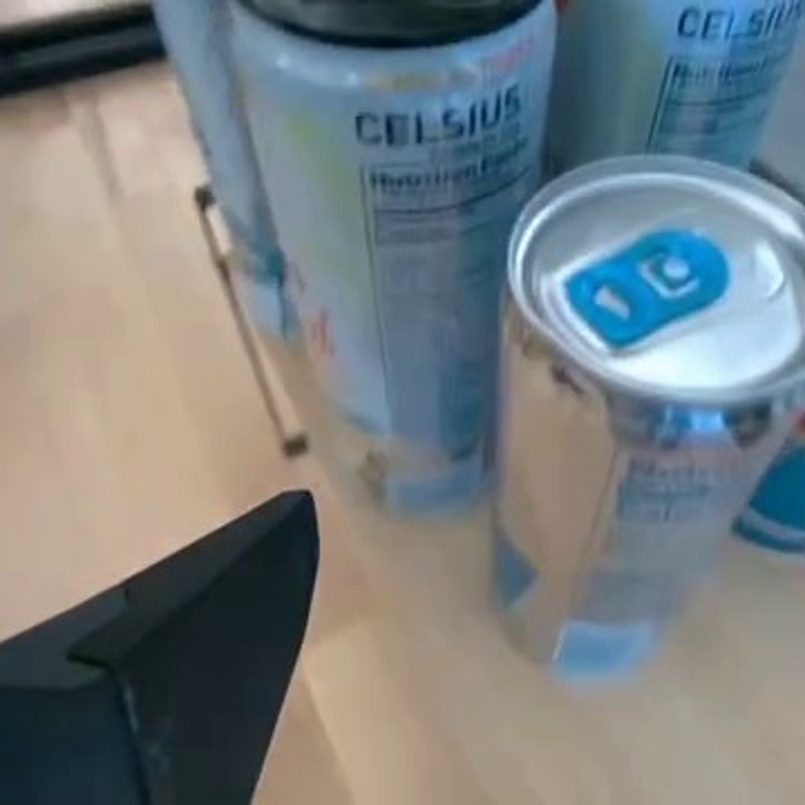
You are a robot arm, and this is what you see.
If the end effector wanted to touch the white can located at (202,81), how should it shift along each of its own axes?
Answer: 8.7 cm to the left, 6.7 cm up and 10.8 cm forward
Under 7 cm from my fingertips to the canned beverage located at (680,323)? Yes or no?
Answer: Yes
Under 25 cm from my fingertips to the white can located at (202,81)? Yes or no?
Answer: Yes
